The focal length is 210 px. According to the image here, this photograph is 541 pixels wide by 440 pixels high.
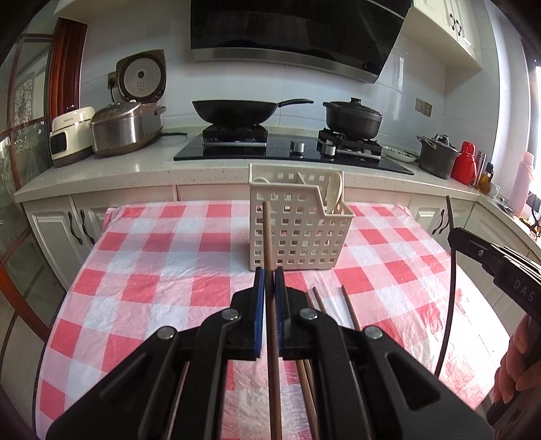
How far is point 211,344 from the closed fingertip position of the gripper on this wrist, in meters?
0.075

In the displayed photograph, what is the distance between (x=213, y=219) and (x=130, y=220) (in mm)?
205

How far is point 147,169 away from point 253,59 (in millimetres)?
697

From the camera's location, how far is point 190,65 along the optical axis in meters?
0.731

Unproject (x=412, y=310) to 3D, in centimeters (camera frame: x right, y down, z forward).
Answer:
(22.8, 14.0, 25.6)

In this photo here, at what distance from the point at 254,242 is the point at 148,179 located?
33.2 centimetres

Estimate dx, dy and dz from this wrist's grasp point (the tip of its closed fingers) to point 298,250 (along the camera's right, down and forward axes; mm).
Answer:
(42, 6, 171)

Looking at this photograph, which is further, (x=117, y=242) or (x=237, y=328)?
(x=117, y=242)

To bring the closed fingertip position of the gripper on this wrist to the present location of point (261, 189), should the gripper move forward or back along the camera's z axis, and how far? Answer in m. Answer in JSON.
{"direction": "forward", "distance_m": 0.114}

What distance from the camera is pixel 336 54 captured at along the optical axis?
2.241 ft

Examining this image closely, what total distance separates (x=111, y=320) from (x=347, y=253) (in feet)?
1.351

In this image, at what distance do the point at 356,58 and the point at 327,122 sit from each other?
1.349ft

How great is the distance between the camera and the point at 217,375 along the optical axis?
0.046m

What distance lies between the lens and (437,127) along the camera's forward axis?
1.045m

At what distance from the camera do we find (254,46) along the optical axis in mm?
645

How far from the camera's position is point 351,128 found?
0.665 m

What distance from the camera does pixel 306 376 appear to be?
180 millimetres

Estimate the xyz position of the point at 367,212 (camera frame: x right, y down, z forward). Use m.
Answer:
(0.265, -0.029, 0.527)

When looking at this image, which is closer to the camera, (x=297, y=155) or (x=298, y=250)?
(x=298, y=250)

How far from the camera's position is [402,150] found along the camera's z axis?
1.129 metres

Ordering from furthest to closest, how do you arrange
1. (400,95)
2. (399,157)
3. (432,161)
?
(400,95)
(399,157)
(432,161)

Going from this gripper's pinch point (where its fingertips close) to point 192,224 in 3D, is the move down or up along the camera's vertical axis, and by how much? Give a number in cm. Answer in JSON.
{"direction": "up", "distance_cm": 3.2}

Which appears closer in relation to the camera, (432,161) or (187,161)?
(187,161)

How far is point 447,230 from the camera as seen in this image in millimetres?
749

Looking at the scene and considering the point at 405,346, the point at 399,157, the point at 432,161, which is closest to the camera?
the point at 405,346

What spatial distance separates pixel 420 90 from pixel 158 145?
5.069 feet

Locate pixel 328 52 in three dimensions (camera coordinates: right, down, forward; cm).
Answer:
(26.4, -76.1, 67.5)
